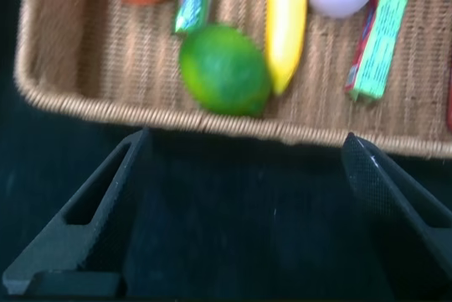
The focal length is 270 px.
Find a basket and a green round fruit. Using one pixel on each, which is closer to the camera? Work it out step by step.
Basket: pixel (97, 71), depth ~ 25.2 cm
Green round fruit: pixel (223, 67), depth ~ 19.2 cm
Comparison: 19.2 < 25.2
Closer to the camera: green round fruit
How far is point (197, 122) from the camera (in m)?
0.19
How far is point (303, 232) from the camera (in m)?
0.27
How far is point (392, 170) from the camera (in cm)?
10.0
